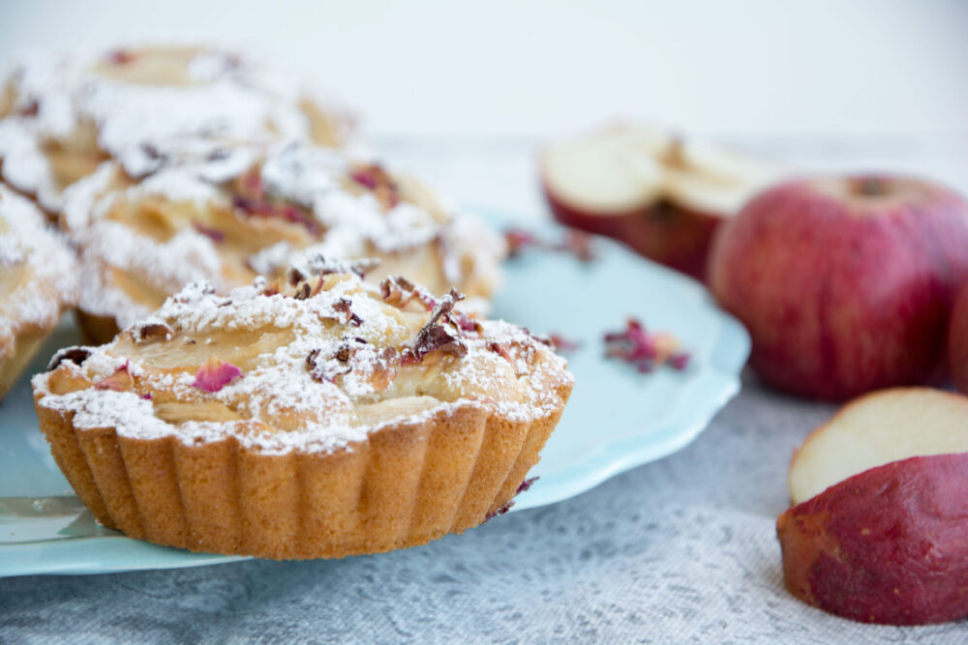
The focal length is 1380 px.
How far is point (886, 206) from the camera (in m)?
0.337
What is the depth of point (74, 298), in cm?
30.3
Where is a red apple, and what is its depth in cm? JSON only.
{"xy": [650, 190], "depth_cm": 43.3}
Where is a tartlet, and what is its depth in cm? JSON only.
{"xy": [304, 418], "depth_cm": 24.2}
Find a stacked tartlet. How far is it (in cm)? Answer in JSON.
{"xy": [259, 227], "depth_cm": 31.8}
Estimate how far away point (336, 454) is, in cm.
23.9
